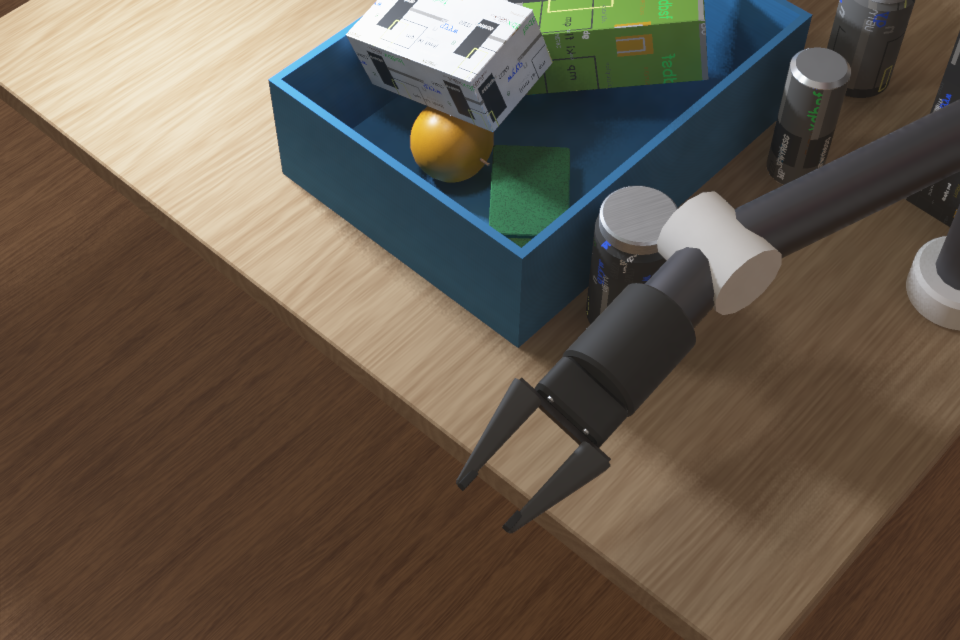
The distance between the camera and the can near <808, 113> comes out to 125 centimeters.
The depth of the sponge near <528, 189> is 128 centimeters.
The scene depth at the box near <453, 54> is 120 centimeters.
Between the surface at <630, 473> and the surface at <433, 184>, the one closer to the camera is the surface at <630, 473>.
